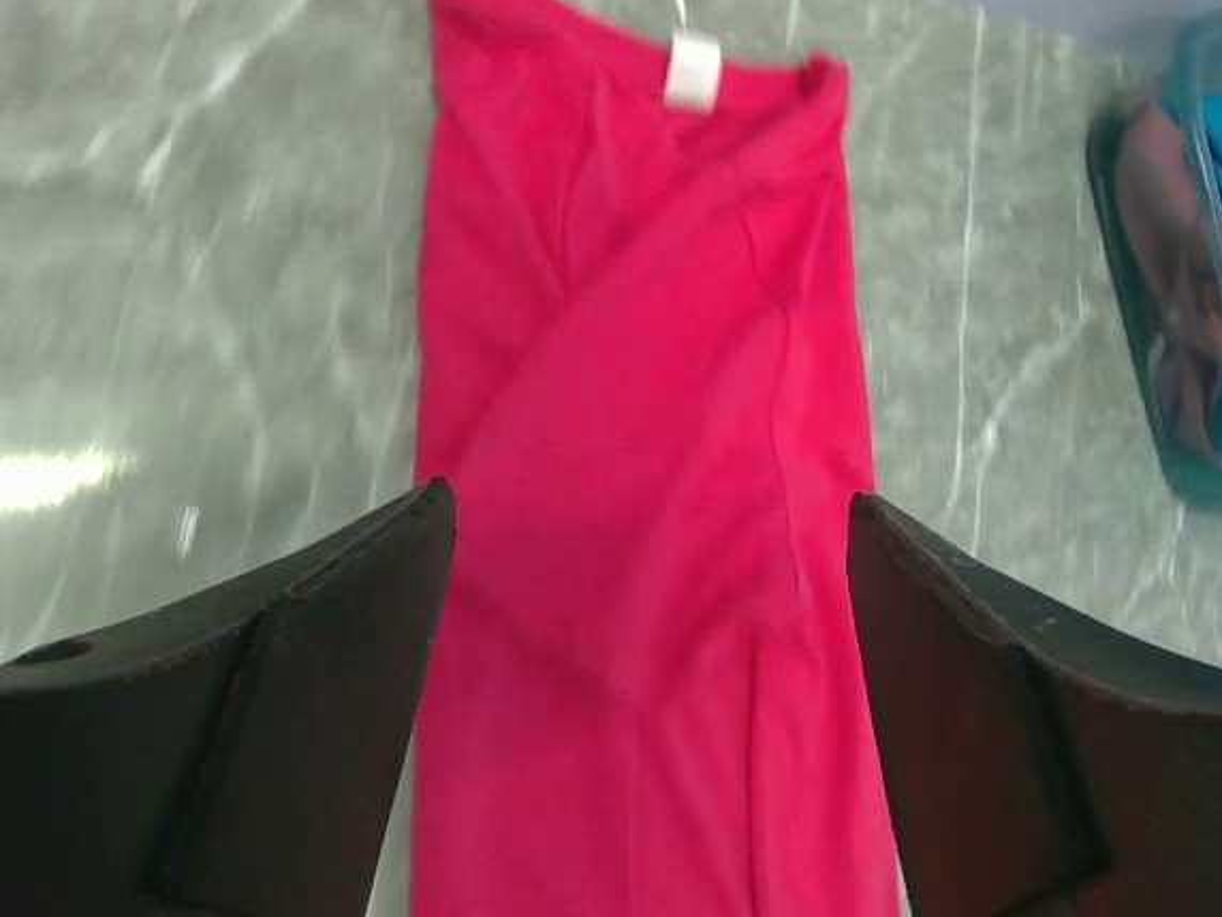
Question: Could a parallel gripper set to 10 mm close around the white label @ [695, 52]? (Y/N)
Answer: N.

